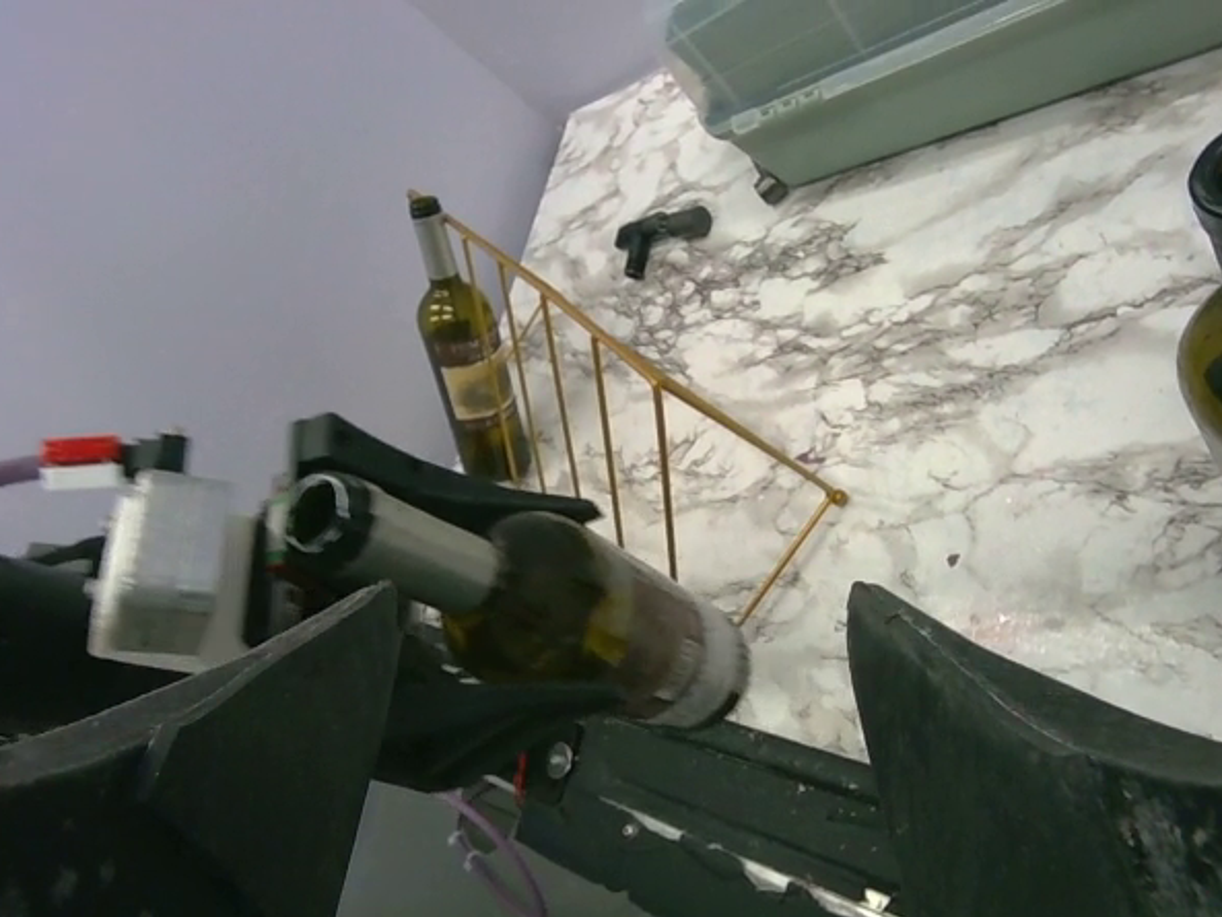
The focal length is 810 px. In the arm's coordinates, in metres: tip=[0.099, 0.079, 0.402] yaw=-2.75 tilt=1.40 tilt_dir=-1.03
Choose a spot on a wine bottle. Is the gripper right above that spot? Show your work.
Wine bottle: pixel (542, 602)
Spot straight below the gripper: (1155, 794)
Error right in the image ≈ -0.120 m
Error up in the image ≈ 0.053 m
Image right, in the arm's axes = (cos(yaw), sin(yaw)) = (cos(-2.75), sin(-2.75)) = (-0.924, -0.382)
Image up, in the arm's axes = (-sin(yaw), cos(yaw)) = (0.382, -0.924)
Move = error right × image right + error up × image up = -0.120 × (-0.924, -0.382) + 0.053 × (0.382, -0.924) = (0.131, -0.003) m
Target = tip + move = (0.099, 0.079) + (0.131, -0.003) = (0.230, 0.076) m
Distance to move = √(0.131² + (-0.003)²) = 0.131 m
Lined up (within 0.02 m)? 0.131 ≥ 0.02, so no
